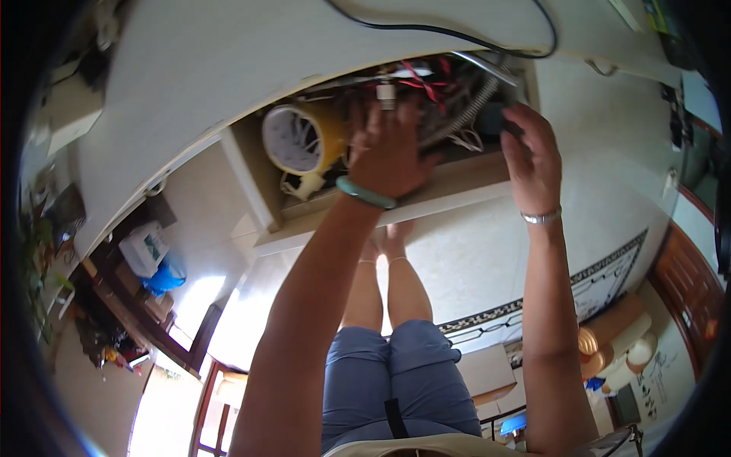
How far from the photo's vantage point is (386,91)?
0.228m

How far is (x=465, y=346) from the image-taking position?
48.50 inches

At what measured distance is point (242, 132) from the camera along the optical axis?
0.234 m

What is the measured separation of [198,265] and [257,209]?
1.005m

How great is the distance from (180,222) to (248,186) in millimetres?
825

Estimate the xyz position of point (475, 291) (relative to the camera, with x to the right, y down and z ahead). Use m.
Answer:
(0.447, 0.317, 0.953)

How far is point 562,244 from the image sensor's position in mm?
199

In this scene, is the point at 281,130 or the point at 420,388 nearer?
the point at 281,130

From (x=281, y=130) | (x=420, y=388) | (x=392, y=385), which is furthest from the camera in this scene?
(x=392, y=385)

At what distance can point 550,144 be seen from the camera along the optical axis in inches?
7.04

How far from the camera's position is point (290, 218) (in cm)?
31.5

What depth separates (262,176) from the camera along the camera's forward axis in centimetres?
26.9

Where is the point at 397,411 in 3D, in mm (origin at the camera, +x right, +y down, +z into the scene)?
(34, 303, 282)

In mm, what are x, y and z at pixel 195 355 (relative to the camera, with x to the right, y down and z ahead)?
(-867, 647, 735)

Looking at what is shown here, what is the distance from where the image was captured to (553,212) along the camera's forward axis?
0.190m

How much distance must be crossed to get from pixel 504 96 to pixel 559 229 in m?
0.200

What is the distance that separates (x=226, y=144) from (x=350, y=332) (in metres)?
0.435

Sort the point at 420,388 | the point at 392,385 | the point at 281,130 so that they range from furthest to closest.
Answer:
the point at 392,385
the point at 420,388
the point at 281,130

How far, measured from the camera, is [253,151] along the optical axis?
9.80 inches

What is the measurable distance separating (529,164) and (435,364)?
41.8 centimetres

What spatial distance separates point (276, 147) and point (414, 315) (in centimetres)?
50.7
